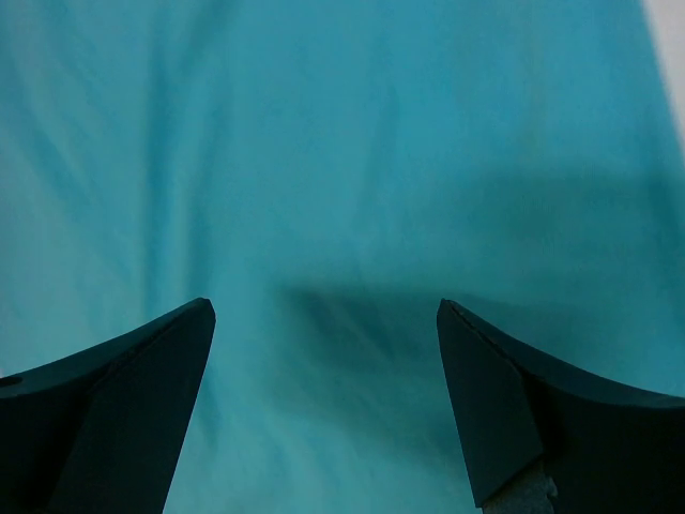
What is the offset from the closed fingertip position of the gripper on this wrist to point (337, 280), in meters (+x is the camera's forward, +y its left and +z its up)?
(0.034, -0.004, 0.009)

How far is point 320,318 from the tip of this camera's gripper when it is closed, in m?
0.043

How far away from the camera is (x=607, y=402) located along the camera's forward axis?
0.061m

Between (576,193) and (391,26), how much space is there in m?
0.088

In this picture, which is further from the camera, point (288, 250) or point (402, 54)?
point (288, 250)

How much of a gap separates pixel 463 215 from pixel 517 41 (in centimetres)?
6.1

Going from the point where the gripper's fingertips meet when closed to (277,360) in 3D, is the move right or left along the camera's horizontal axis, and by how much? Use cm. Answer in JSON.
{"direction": "left", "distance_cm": 2.6}

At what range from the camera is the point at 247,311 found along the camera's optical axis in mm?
204

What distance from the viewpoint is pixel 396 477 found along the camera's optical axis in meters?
0.202

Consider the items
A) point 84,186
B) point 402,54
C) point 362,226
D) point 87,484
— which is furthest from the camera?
point 84,186

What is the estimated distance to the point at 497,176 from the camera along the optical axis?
0.493 feet

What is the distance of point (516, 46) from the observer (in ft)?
0.453

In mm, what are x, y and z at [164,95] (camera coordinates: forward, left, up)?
(191, 82, 77)

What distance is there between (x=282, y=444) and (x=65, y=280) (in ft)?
0.532

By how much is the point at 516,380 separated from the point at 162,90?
0.189m

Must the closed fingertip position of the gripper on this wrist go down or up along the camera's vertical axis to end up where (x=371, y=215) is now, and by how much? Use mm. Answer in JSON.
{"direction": "up", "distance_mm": 36}

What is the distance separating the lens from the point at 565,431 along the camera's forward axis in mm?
66

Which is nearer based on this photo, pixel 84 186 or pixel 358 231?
pixel 358 231

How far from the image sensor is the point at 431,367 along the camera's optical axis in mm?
180

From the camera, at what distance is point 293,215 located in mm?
183

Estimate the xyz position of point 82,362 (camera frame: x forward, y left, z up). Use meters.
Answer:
(0.087, 0.054, -0.021)

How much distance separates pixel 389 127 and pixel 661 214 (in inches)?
3.81

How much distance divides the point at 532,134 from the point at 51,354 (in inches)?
12.22

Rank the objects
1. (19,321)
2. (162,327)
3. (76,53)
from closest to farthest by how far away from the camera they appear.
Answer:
(162,327), (76,53), (19,321)

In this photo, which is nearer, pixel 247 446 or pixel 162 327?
pixel 162 327

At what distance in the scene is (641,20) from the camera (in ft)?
0.411

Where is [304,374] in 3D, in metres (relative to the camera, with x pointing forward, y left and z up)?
(0.202, 0.019, -0.053)
